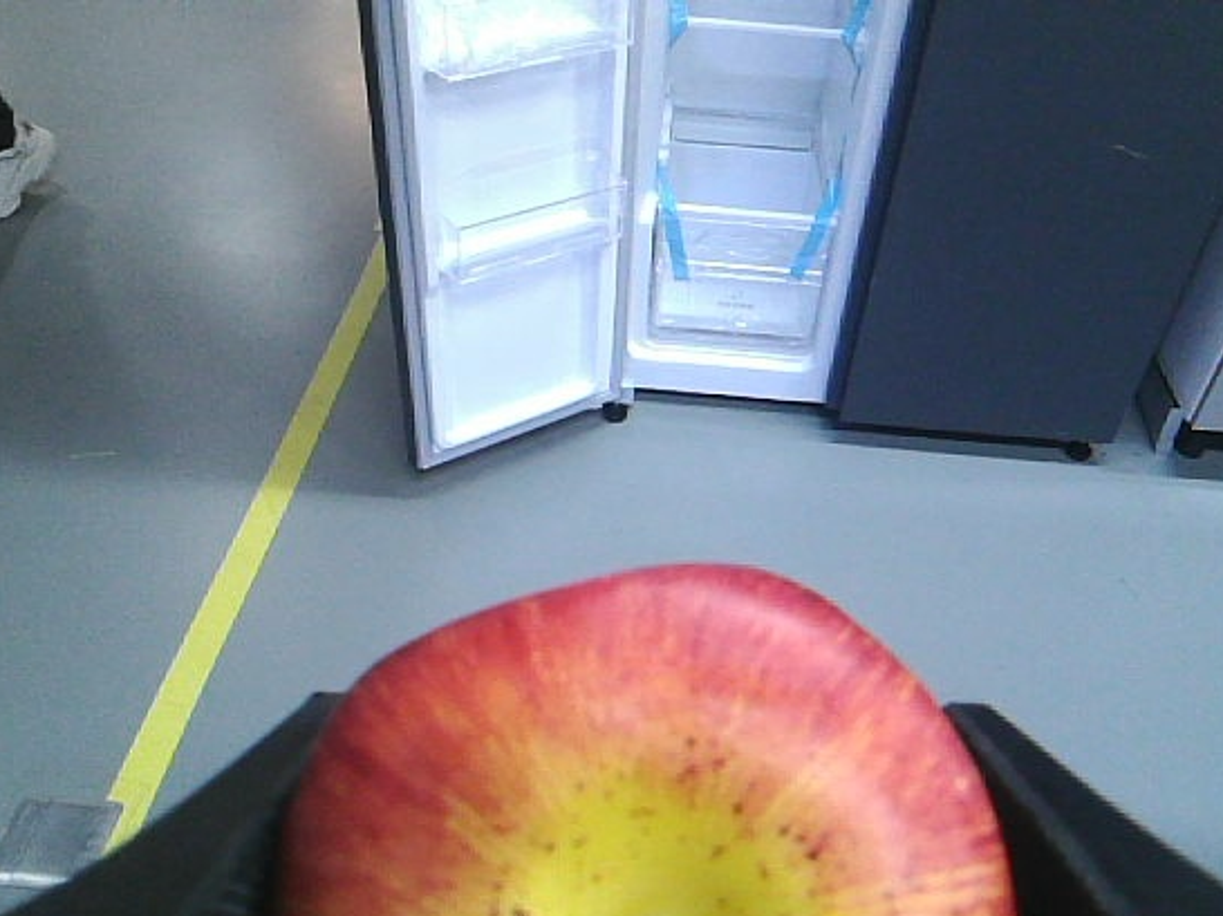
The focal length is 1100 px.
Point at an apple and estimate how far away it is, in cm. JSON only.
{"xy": [641, 823], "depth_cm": 8.6}
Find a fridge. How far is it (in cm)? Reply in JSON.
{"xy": [626, 184], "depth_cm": 159.0}
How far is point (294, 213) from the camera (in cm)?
238.8
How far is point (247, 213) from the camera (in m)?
2.377
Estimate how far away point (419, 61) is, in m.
1.285
